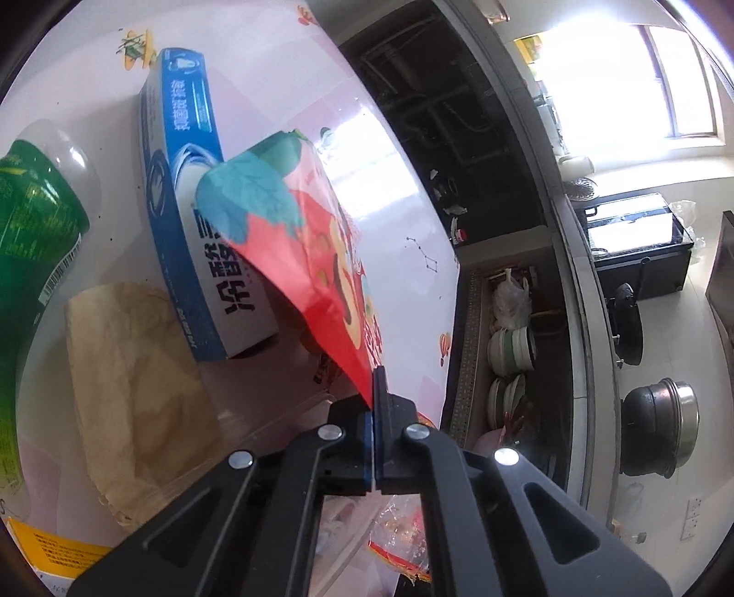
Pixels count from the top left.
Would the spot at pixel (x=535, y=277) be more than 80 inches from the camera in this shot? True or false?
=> False
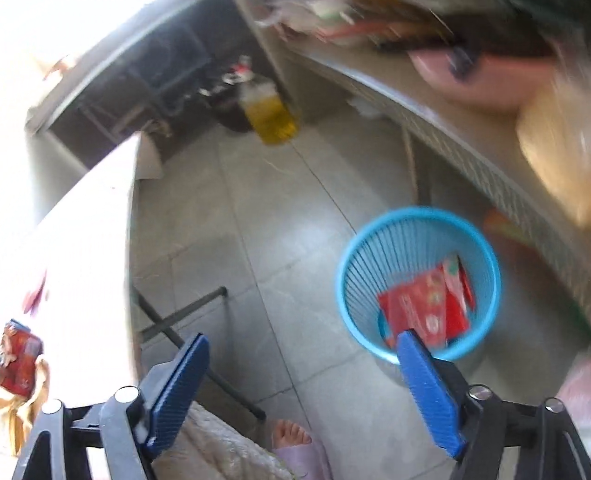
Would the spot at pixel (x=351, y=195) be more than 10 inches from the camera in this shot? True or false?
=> True
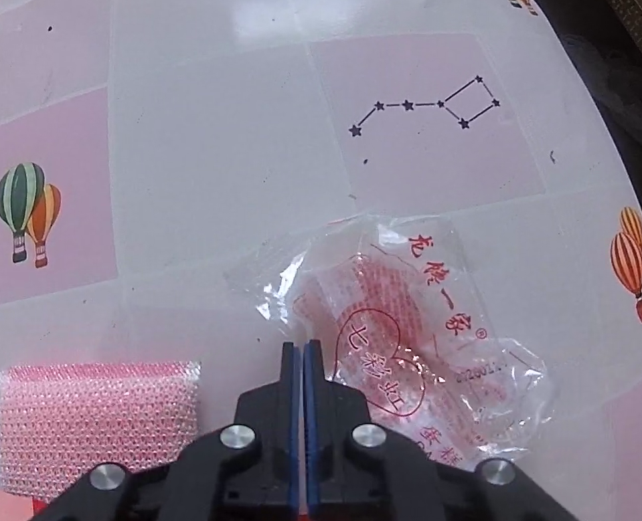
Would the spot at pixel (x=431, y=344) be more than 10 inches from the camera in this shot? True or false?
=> False
